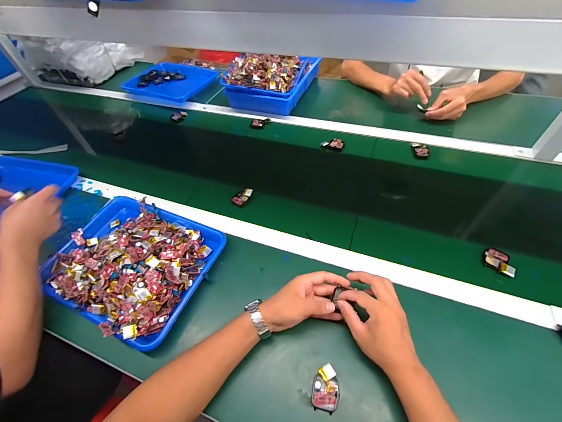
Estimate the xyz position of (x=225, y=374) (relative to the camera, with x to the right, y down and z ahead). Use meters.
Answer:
(-0.083, 0.243, 0.391)

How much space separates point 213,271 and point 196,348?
153 mm

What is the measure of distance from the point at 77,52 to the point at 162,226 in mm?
931

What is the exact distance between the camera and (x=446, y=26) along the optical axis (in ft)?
0.76

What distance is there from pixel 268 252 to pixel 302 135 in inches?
22.04

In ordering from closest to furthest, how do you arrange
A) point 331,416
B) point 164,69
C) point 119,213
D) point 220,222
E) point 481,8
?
1. point 481,8
2. point 331,416
3. point 119,213
4. point 220,222
5. point 164,69

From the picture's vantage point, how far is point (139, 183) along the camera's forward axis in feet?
2.94

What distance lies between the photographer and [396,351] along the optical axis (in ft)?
1.16

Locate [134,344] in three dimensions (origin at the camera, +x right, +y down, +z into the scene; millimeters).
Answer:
(-242, 221, 433)

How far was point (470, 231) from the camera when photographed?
34.52 inches

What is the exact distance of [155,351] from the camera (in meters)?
0.44

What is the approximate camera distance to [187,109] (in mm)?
906

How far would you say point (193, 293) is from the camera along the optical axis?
48.2cm

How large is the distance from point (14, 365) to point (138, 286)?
20.9 cm

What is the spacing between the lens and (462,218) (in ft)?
3.08

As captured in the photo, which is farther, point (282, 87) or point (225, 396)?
point (282, 87)

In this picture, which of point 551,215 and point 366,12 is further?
point 551,215

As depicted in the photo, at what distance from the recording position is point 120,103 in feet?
3.78

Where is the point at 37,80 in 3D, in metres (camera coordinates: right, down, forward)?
(-1.044, -0.559, 1.125)

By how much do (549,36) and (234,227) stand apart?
66.0cm

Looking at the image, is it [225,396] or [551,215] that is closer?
[225,396]

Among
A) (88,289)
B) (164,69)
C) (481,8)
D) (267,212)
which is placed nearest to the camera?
(481,8)

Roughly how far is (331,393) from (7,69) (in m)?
2.39
